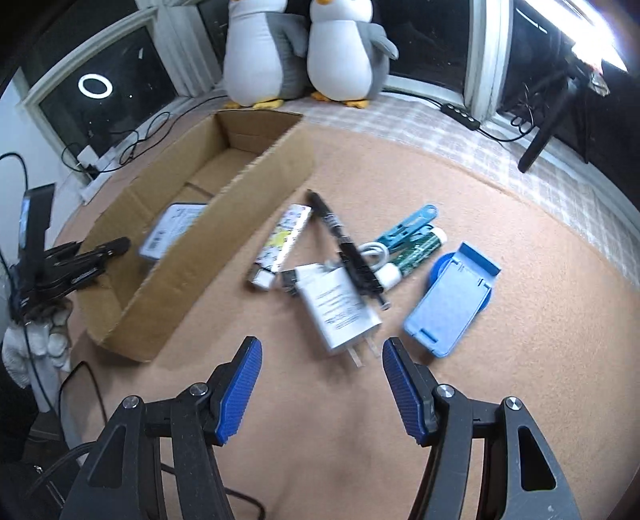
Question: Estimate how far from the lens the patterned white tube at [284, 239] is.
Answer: 7.8 inches

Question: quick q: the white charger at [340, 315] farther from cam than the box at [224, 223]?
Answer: no

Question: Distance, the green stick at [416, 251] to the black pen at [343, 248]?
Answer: 2.1 inches

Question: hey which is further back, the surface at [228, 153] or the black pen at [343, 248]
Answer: the surface at [228, 153]

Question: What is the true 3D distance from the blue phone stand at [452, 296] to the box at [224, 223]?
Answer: 6.7 inches

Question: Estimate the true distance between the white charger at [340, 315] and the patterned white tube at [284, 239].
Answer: 3.3 inches

